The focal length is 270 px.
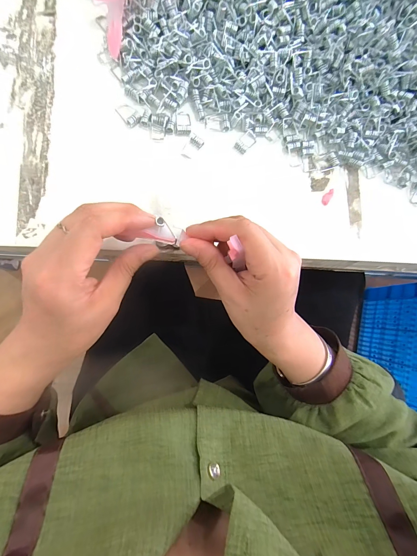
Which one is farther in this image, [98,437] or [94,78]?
[94,78]

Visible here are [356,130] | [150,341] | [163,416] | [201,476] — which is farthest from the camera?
[150,341]

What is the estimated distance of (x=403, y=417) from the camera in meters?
0.270

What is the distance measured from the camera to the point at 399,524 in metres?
0.169

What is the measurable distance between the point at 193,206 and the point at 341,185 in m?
0.155

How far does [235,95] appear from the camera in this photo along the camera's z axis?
10.25 inches

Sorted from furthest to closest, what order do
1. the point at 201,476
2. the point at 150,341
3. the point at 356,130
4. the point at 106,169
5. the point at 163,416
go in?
the point at 150,341
the point at 356,130
the point at 106,169
the point at 163,416
the point at 201,476

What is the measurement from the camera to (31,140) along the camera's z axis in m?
0.240

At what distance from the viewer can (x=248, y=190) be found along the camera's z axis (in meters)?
0.267

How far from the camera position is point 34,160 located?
23.8 cm

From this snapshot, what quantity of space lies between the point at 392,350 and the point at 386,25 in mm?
912

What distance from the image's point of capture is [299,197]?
27.6 centimetres

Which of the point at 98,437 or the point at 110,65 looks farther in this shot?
the point at 110,65

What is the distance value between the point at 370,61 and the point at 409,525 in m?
0.384

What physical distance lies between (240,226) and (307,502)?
0.645ft

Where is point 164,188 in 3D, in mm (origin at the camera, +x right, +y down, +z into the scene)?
(-40, -83, 254)

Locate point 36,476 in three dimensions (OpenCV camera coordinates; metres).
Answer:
(-0.108, 0.125, 0.172)

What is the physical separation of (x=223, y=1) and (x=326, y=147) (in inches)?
6.56

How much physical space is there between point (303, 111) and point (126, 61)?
173mm

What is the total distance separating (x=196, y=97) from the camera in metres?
0.261

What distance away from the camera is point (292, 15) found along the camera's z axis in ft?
0.860

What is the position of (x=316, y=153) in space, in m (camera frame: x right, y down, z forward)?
(0.110, -0.127, 0.279)

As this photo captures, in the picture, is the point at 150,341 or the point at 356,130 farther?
the point at 150,341
